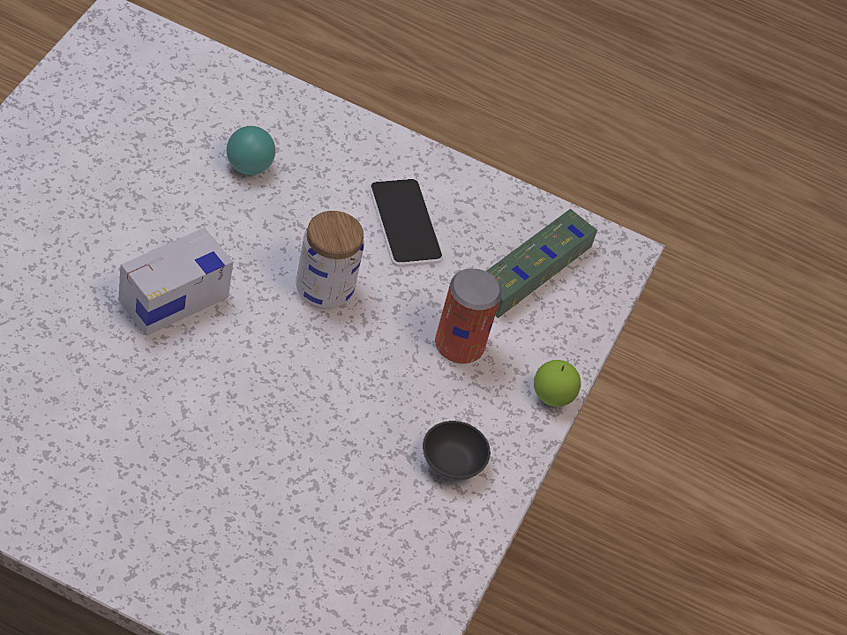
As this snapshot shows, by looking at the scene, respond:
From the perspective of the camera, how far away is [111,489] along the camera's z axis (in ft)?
7.390

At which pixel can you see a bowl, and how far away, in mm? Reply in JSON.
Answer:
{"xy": [456, 450], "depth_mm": 2364}

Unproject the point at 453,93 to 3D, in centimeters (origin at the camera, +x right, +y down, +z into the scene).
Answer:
(5.9, -44.3, 376.8)

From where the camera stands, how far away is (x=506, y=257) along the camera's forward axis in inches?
99.55

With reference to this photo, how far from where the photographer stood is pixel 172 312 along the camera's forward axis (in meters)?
2.397

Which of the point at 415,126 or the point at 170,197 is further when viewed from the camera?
the point at 415,126

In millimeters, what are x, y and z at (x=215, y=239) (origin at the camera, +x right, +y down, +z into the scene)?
(-275, -103, 2515)

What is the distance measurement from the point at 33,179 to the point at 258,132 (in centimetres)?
30.5

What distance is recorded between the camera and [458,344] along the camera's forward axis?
2.419m

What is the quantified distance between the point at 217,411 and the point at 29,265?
323mm

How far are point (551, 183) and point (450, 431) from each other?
137.2 cm

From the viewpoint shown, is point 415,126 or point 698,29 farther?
point 698,29

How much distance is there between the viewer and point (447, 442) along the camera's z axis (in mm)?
2367

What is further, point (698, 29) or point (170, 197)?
point (698, 29)

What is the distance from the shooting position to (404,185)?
261.8 centimetres

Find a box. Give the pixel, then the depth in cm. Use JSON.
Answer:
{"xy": [175, 280], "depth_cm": 236.7}

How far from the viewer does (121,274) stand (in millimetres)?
2381

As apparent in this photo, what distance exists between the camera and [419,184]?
2625 millimetres

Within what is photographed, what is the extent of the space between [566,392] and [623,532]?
85.1cm
